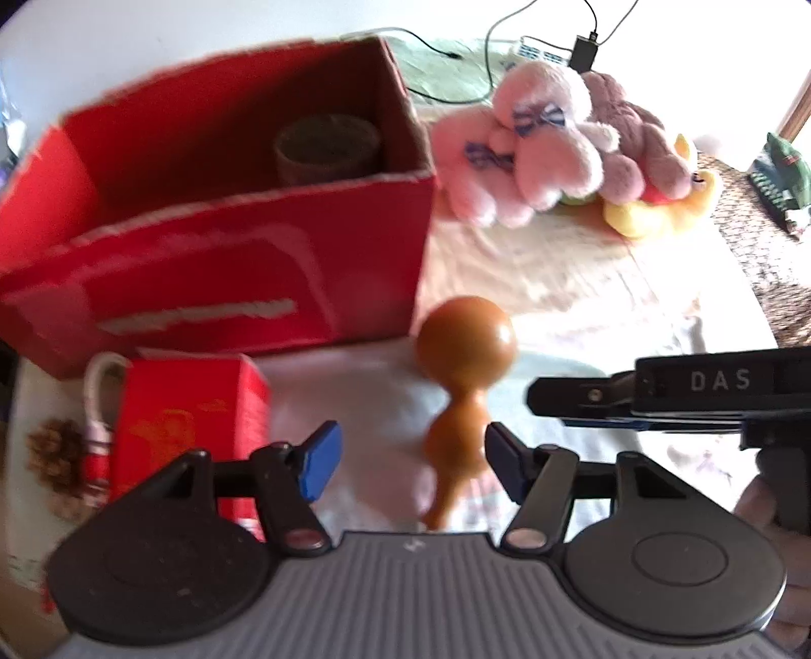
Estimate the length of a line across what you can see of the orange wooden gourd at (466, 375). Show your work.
Actual size ≈ 10.4 cm
Edge pixels: (464, 297), (471, 483)
Apparent size = √((471 − 464)² + (483 − 297)²) = 186 px
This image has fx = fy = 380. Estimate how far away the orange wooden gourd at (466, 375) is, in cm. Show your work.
Depth = focal length × actual size / apparent size = 380 × 10.4 / 186 = 21.2 cm
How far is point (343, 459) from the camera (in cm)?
21.0
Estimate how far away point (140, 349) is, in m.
0.185
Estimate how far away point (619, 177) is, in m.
0.252
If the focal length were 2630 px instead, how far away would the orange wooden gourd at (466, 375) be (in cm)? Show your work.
Depth = focal length × actual size / apparent size = 2630 × 10.4 / 186 = 147.1 cm
